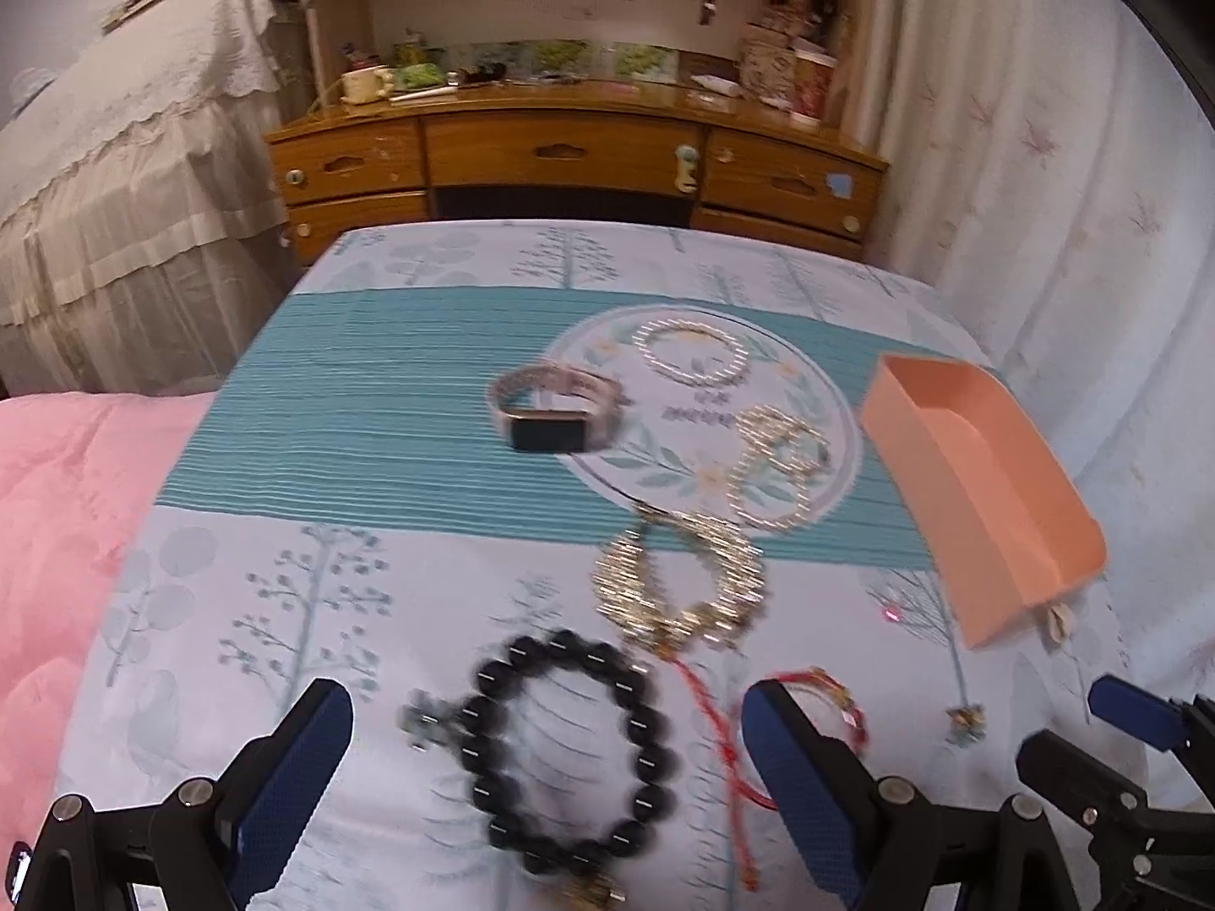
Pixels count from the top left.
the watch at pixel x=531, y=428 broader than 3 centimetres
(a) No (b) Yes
b
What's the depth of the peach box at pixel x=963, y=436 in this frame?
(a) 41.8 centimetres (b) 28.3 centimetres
b
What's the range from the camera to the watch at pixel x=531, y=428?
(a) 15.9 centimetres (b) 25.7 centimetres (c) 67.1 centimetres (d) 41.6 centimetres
b
